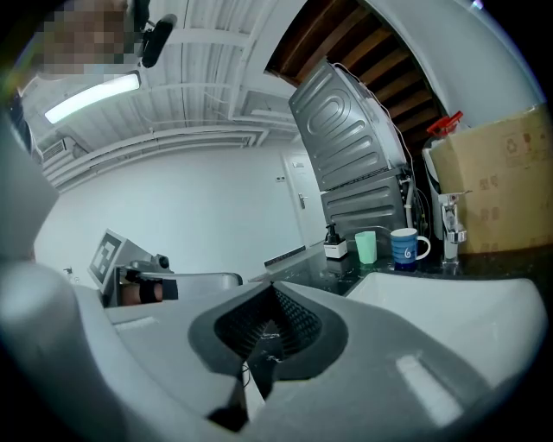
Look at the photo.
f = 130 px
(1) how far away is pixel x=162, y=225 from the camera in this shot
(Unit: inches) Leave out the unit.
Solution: 61.1
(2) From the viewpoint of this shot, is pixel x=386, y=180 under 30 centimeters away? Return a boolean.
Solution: False
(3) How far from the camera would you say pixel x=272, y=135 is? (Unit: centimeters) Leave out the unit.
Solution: 238.3
